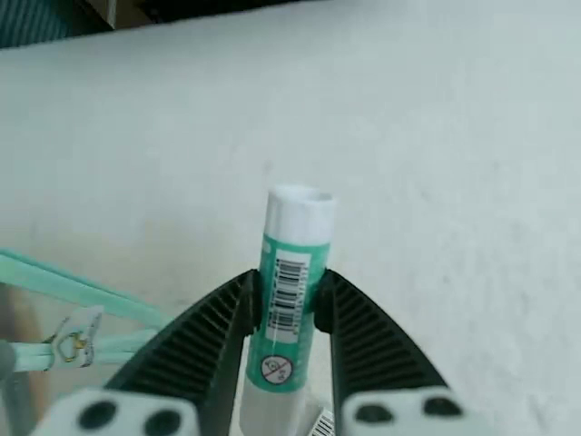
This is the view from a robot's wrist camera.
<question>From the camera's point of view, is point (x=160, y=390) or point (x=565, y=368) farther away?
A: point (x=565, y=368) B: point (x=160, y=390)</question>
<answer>A</answer>
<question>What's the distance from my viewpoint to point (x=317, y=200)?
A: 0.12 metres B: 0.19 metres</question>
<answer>A</answer>
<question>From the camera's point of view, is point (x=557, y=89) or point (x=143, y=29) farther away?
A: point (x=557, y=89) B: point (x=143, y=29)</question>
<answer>B</answer>
